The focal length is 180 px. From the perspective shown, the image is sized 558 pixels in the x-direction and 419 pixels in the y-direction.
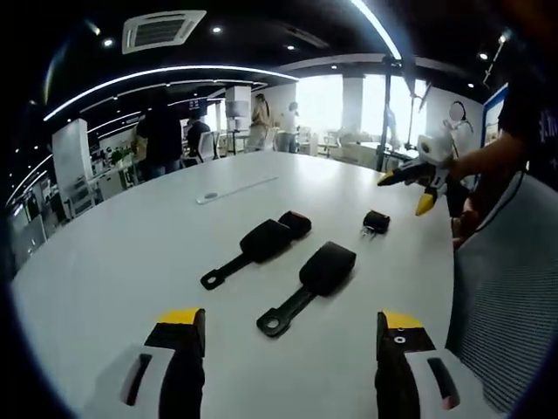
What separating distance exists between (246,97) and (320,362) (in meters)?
5.79

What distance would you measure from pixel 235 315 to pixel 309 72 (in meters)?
5.06

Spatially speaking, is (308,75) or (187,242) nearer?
(187,242)

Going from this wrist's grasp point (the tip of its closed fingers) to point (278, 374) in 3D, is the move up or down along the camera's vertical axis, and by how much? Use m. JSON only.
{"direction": "down", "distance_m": 0.078}

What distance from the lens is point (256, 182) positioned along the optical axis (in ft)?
1.83

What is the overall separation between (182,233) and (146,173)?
193.4 cm

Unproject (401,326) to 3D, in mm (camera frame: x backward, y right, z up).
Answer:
(-80, 65, -59)

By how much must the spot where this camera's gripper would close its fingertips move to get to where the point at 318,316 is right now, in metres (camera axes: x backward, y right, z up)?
(-0.069, 0.029, -0.043)

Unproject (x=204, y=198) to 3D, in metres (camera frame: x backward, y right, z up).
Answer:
(-0.458, -0.227, 0.068)

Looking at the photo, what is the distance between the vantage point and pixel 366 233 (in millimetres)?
321

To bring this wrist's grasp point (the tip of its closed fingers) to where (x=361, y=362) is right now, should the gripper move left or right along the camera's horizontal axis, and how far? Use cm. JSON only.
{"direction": "right", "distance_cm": 6.7}

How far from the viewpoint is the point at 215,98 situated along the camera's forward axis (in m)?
4.45

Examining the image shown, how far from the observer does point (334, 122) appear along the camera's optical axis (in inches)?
140.30

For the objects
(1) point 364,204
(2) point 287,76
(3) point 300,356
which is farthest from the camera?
(2) point 287,76

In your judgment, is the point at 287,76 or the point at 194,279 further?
the point at 287,76

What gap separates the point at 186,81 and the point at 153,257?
5273 millimetres

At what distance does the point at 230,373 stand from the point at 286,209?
12.88 inches

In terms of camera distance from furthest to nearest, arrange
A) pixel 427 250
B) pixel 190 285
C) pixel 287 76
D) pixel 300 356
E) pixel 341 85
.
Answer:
pixel 287 76
pixel 341 85
pixel 427 250
pixel 190 285
pixel 300 356

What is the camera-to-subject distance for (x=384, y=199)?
46.0cm

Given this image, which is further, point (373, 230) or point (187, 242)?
point (373, 230)

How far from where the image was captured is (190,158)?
6.352ft

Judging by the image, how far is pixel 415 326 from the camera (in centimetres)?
7.6

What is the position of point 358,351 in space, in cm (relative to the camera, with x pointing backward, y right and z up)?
(-14.3, 7.0, -12.8)

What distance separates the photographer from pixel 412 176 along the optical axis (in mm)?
306

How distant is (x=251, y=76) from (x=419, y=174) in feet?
17.76

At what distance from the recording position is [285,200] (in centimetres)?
44.5

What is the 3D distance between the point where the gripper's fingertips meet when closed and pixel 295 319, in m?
0.08
